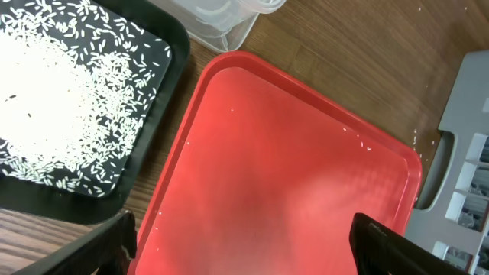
(1) To grab the black tray at (29, 198), do I steer left or right?
Solution: left
(2) What distance separates the black tray at (29, 198) from the camera? Roughly is fine. Say it as you would aloud.
Solution: one hundred ninety-seven millimetres
